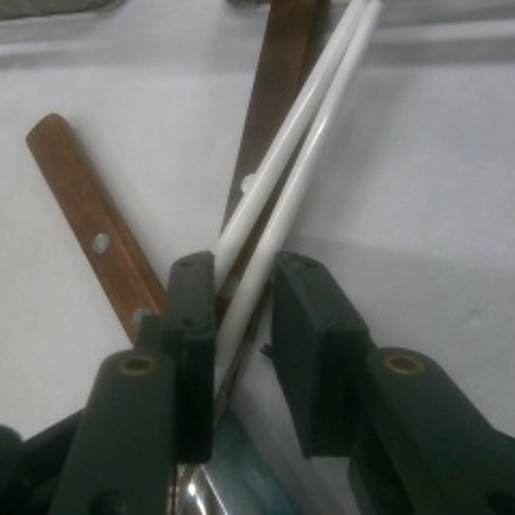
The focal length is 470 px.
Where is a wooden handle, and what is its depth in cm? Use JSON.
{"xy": [112, 249], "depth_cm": 13.2}
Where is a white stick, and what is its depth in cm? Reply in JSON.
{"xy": [241, 307], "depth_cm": 9.2}
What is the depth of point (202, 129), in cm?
14.3
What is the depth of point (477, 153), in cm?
10.6
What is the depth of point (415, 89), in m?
0.117
